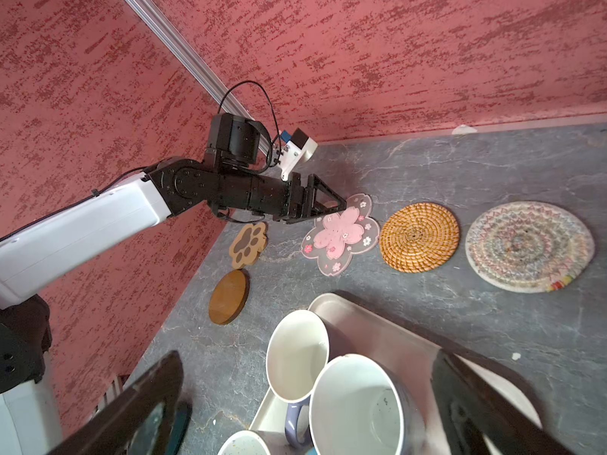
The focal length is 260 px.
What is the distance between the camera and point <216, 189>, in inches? Roughly 13.9 in.
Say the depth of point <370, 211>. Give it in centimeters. Its depth is about 44.1 cm.
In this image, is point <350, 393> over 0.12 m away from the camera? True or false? true
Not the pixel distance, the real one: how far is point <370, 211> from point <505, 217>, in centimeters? Around 18.7 cm, point to point.
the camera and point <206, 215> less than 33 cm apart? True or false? false
